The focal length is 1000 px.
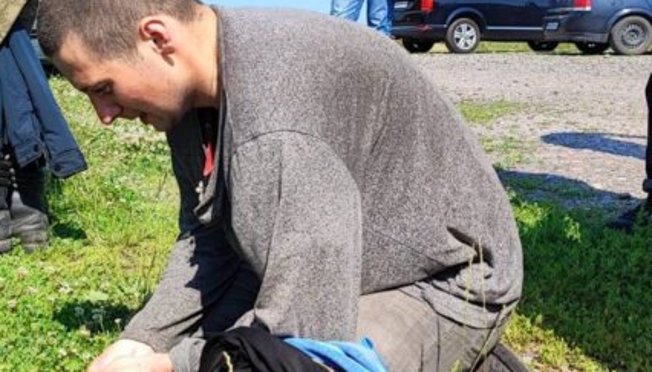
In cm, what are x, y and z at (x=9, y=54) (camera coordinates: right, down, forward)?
(-139, -58, 431)

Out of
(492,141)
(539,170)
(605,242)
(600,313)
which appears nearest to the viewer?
(600,313)

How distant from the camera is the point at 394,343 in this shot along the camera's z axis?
2.34m

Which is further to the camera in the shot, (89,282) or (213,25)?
(89,282)

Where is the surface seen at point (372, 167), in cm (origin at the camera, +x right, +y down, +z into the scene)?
(10, -4, 229)

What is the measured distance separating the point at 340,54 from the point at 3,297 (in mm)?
1886

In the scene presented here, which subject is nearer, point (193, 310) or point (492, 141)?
point (193, 310)

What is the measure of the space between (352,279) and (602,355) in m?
1.47

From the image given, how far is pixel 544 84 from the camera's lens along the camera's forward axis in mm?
13955

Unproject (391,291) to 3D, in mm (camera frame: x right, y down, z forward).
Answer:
(153, 253, 2428)

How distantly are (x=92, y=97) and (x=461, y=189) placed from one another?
88 cm

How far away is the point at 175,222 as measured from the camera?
15.7 feet

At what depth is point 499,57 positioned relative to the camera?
1977 centimetres

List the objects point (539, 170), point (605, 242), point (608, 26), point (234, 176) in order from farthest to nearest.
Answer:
point (608, 26)
point (539, 170)
point (605, 242)
point (234, 176)

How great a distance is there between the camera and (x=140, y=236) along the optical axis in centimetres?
446

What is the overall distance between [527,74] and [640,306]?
12.6 meters

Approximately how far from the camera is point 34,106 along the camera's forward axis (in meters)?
4.34

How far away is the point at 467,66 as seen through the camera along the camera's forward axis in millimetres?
17275

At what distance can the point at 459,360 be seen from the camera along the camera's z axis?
250 cm

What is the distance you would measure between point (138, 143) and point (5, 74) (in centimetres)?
293

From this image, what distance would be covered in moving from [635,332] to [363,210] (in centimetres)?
143

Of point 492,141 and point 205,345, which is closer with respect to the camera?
point 205,345

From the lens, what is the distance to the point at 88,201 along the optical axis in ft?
16.4
